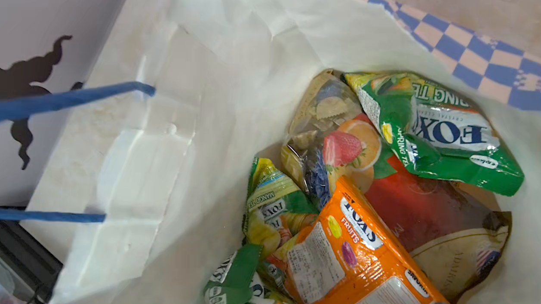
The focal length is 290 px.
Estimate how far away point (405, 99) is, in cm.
23.7
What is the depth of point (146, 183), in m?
0.18
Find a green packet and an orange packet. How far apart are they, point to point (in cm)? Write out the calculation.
Green packet: at (446, 144), depth ≈ 23.5 cm
Orange packet: at (345, 269), depth ≈ 23.0 cm
Gap across the image ≈ 12.5 cm
Depth gap = 23.5 - 23.0 = 0.5 cm
Distance = √(gap across the image² + depth gap²) = √(12.5² + 0.5²) = 12.5 cm
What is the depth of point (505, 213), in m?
0.24
